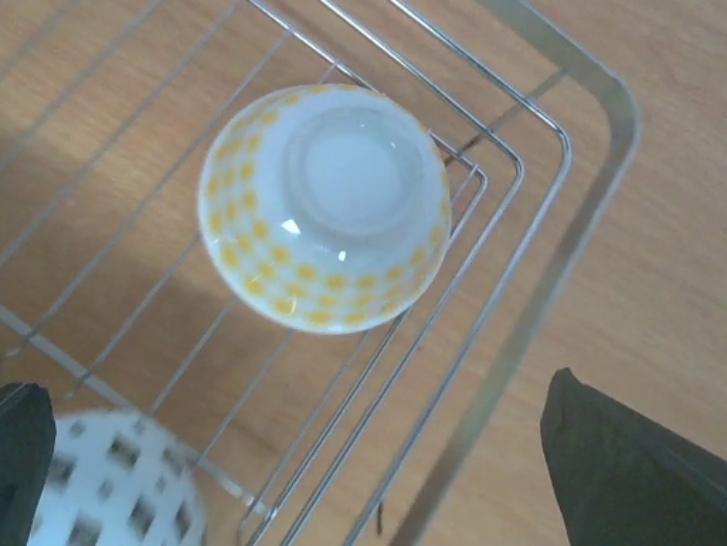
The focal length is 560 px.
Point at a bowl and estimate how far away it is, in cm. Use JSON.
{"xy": [325, 189], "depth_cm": 21.5}
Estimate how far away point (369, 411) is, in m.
0.270
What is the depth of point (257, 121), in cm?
23.6
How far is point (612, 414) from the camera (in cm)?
7.6
